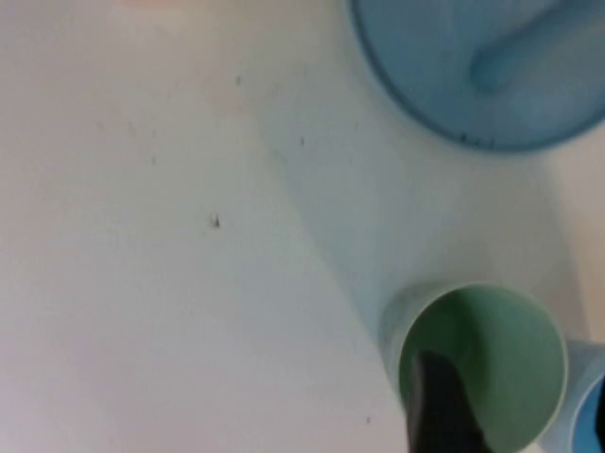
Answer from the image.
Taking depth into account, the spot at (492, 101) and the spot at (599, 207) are 9.4 cm apart.
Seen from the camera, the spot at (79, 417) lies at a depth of 32.9 cm.
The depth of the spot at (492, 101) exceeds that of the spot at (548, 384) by 5.6 cm.
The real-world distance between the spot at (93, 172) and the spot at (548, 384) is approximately 26.9 cm.
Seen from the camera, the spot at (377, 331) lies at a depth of 34.5 cm.
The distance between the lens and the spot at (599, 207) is 35.5 cm.
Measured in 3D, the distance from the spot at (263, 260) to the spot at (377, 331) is 8.1 cm.
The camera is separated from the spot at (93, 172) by 33.0 cm.
